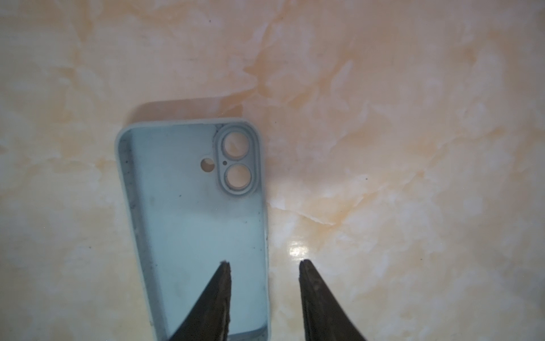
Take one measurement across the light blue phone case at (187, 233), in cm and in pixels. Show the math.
Real size ≈ 8.0 cm
Endpoints: (134, 238), (267, 226)
Size in pixels = √((267 - 134)² + (238 - 226)²) = 134 px
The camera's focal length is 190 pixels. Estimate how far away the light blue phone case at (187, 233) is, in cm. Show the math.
Distance = focal length × real size / size in pixels = 190 × 8.0 / 134 = 11.3 cm
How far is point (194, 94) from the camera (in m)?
0.103
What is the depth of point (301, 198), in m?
0.124
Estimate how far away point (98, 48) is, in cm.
9.3
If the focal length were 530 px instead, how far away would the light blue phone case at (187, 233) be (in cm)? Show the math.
Distance = focal length × real size / size in pixels = 530 × 8.0 / 134 = 31.6 cm
